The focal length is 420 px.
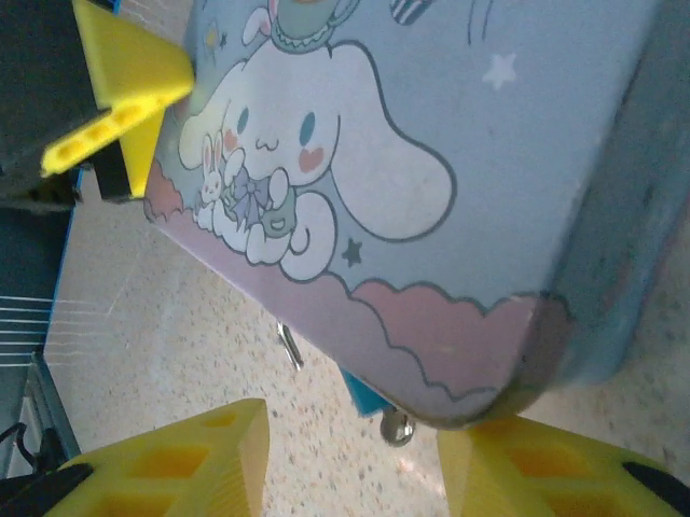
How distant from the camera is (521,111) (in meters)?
0.063

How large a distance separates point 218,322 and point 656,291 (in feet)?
0.756

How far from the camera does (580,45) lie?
5.7 centimetres

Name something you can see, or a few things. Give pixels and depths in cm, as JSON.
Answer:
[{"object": "key", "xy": [289, 347], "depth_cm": 21.4}]

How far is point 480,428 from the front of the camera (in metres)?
0.075

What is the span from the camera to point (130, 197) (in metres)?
0.226

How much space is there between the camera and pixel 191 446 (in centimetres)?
7.2

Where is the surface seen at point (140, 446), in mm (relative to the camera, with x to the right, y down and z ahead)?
(-35, 31, 70)

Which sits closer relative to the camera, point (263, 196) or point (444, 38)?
point (444, 38)

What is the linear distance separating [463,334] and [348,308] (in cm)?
2.5

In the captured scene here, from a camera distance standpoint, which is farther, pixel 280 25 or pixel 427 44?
pixel 280 25

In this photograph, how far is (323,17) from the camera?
0.336ft

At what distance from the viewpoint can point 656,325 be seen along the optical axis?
109 mm

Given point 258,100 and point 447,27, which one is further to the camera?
point 258,100

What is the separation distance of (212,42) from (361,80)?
0.285 ft

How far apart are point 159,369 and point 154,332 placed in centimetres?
3.3

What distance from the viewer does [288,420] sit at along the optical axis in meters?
0.207

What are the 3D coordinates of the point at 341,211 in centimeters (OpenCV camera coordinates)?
(-0.1, -1.1, 8.9)
